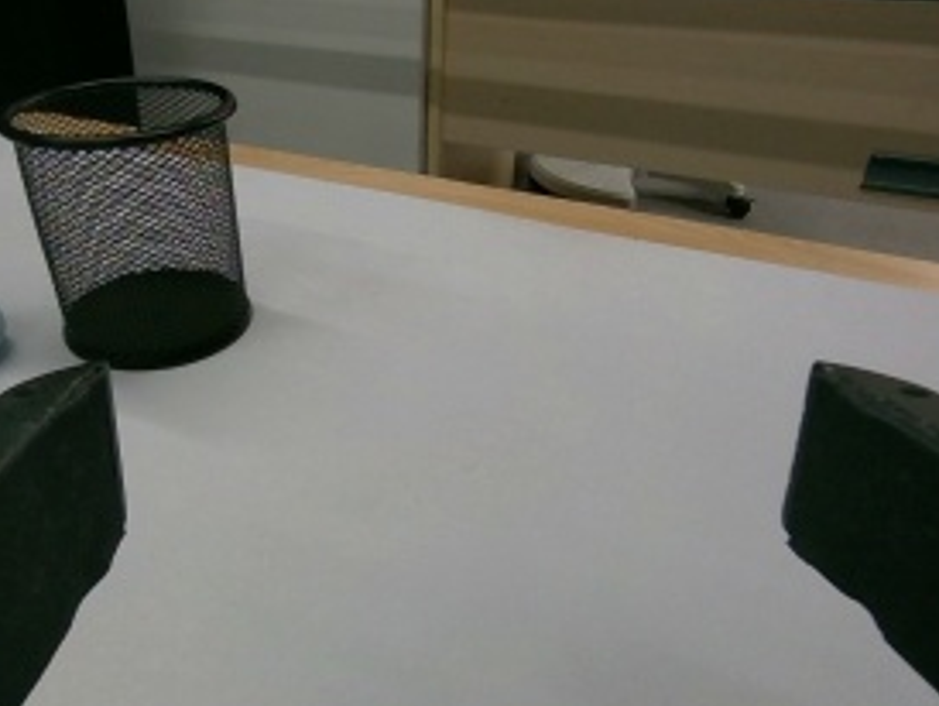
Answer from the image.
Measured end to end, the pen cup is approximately 0.13 metres.
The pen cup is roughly 0.07 metres across.
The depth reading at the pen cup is 0.27 metres.
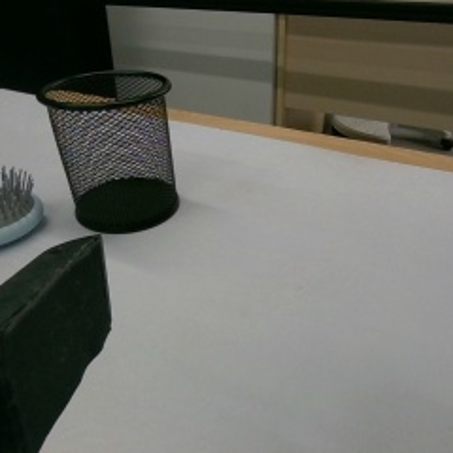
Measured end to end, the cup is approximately 0.13 metres.
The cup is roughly 0.07 metres across.
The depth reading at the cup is 0.27 metres.
